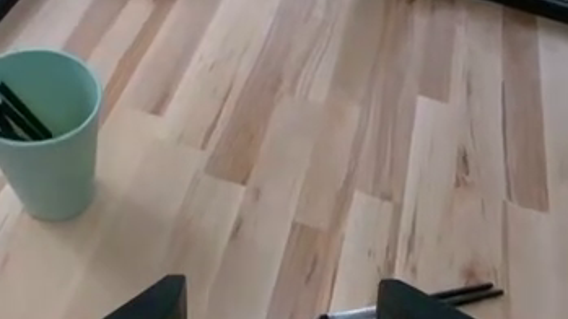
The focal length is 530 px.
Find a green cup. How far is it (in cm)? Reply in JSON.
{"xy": [48, 166], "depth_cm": 33.3}
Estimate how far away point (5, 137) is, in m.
0.331
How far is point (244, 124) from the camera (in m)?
0.477
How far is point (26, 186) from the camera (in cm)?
35.3
